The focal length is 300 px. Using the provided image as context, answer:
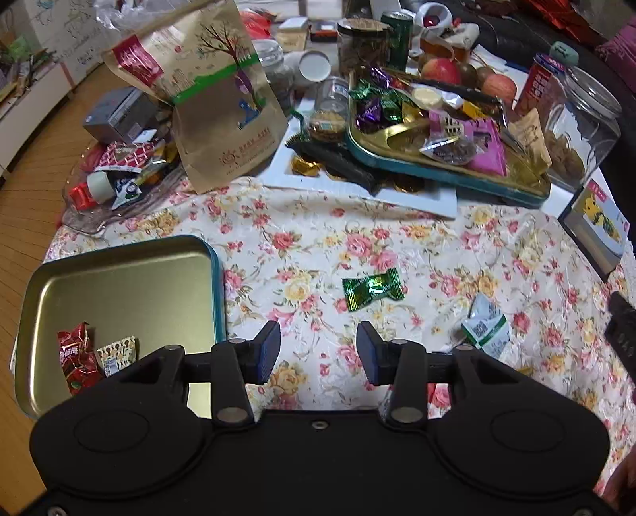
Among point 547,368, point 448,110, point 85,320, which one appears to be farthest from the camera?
point 448,110

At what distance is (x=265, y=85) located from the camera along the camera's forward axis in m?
0.329

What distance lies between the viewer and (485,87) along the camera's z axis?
40.2cm

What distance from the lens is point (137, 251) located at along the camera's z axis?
28.7 centimetres

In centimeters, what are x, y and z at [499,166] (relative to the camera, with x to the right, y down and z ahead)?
(21.9, -11.3, 30.6)

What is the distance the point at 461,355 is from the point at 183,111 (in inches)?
12.94

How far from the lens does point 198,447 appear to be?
0.153 feet

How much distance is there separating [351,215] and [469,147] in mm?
149

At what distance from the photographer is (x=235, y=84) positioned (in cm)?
29.1

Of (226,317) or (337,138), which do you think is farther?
(337,138)

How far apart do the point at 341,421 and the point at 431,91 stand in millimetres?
383

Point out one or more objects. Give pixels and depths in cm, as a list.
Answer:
- red packet [75, 359]: 21.9 cm
- green-and-white packet [485, 327]: 23.4 cm
- green foil candy [373, 287]: 27.3 cm
- gold tin tray [119, 285]: 28.5 cm
- small patterned packet [117, 353]: 23.7 cm
- brown paper bag [222, 119]: 29.9 cm

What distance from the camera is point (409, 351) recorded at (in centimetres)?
9.2

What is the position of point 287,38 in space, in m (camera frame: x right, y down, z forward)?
(-0.060, -0.394, 0.422)

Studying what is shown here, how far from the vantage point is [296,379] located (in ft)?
0.817

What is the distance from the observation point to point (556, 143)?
12.55 inches

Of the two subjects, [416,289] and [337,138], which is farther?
[337,138]

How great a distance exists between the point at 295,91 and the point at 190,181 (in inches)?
8.88
